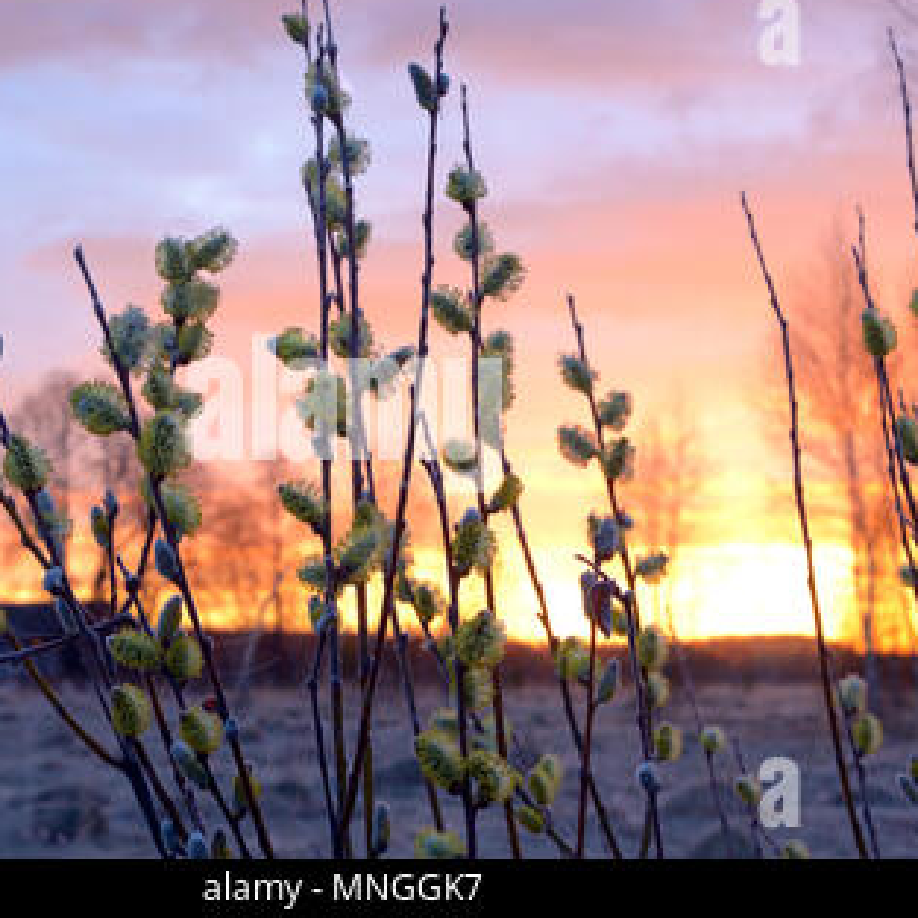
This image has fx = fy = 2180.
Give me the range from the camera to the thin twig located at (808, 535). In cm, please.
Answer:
The camera is 119.8 centimeters from the thin twig located at (808, 535).
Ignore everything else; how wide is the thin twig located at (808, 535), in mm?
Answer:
roughly 5 millimeters
